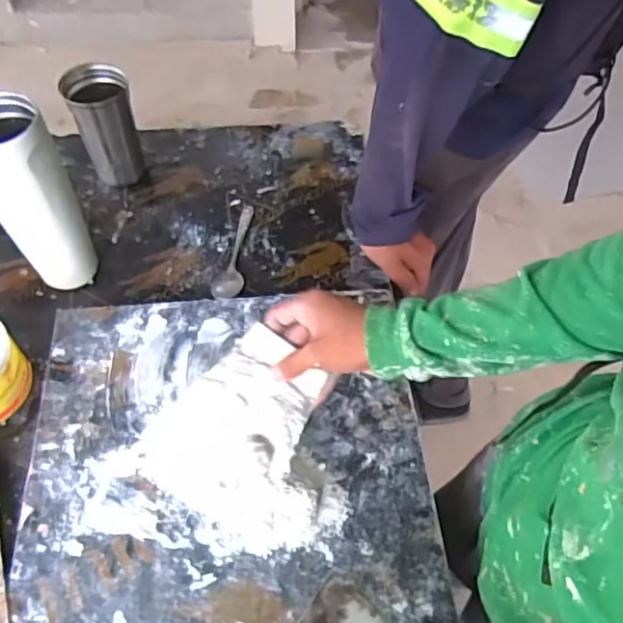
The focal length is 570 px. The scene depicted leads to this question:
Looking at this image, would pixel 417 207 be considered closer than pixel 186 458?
No

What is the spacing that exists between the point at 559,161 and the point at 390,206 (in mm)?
1506

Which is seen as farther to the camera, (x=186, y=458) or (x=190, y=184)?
(x=190, y=184)

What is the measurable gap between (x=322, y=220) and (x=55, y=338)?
382 millimetres

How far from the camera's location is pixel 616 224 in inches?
75.89

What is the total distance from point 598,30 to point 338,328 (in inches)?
22.13

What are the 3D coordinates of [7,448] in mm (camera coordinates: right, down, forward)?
(-330, 150, 612)

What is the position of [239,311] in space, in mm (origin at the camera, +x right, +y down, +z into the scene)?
(-88, 1, 706)

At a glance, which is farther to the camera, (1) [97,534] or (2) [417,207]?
(2) [417,207]

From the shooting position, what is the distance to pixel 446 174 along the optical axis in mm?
913

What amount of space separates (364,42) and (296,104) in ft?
1.448

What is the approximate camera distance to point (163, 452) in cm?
59.2

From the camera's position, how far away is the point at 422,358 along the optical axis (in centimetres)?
44.9

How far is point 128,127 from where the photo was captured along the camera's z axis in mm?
810

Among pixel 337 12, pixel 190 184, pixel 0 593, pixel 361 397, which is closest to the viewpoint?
pixel 0 593

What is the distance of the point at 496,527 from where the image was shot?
19.52 inches

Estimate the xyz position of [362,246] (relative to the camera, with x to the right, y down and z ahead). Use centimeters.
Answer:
(6.6, -8.3, 76.0)

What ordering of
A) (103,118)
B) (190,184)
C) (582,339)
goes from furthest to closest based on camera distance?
(190,184)
(103,118)
(582,339)

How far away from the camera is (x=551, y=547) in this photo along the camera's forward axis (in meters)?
0.356

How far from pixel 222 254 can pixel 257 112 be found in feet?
5.671

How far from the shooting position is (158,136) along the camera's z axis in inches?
36.66

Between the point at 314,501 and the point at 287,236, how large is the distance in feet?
1.272

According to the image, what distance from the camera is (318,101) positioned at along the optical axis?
2.306 meters
